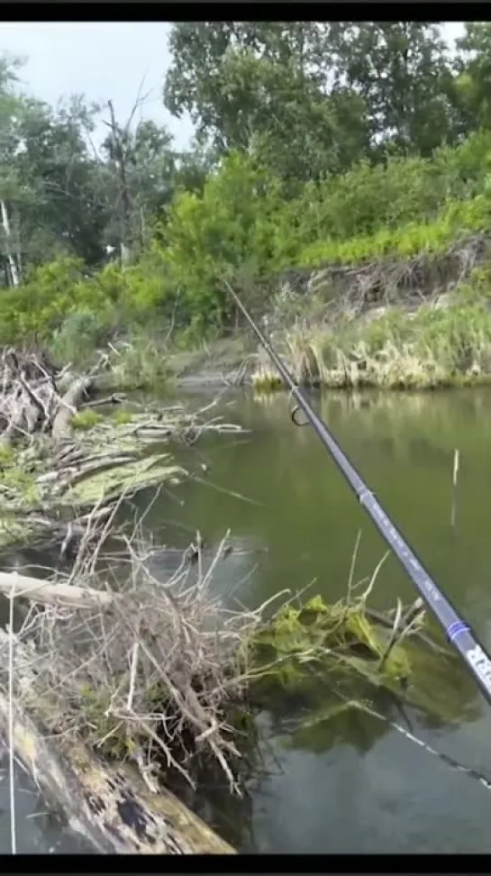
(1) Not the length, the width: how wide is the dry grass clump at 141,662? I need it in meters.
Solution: 0.850
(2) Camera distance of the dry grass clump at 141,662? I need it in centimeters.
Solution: 427.5
